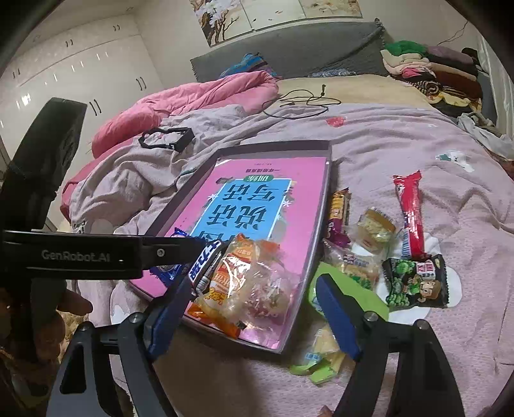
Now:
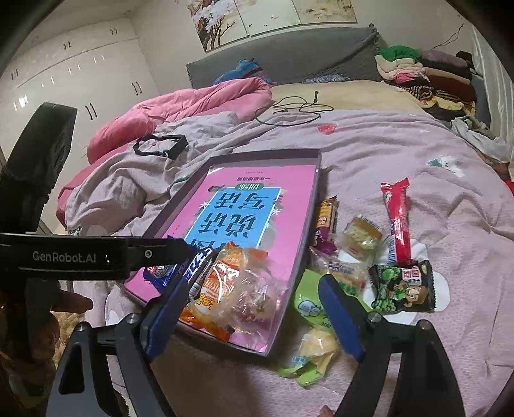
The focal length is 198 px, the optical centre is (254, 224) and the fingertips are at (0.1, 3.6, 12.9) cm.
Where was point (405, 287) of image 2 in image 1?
[420, 281]
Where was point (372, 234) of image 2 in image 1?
[386, 226]
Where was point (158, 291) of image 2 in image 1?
[164, 285]
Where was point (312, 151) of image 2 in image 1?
[322, 142]
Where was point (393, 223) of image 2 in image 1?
[406, 216]
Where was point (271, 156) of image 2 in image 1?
[280, 148]
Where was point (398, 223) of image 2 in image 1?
[412, 215]
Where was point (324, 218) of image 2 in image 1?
[337, 210]
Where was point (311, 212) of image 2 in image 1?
[323, 204]
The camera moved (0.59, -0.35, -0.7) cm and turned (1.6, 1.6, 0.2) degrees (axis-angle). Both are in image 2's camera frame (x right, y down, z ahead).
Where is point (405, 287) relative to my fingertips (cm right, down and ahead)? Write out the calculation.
Same point in image 1: (420, 281)
Lens distortion: too large to triangulate
Depth by eye ≈ 13.2 cm
Right of the camera ≈ 13.6 cm
Down from the camera ≈ 5.7 cm
From the fingertips = (right, down, depth) − fingertips = (13.6, 5.7, 13.2) − (0.1, 3.6, 12.9) = (13.5, 2.1, 0.3) cm
Would closing now pinch that exact spot? no
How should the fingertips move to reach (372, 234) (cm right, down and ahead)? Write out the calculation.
Same point in image 1: (386, 226)
Lens distortion: too large to triangulate
Depth by eye ≈ 16.8 cm
Right of the camera ≈ 11.6 cm
Down from the camera ≈ 1.0 cm
From the fingertips = (right, down, depth) − fingertips = (11.6, 1.0, 16.8) − (0.1, 3.6, 12.9) = (11.5, -2.6, 3.9) cm
Would closing now pinch that exact spot? no
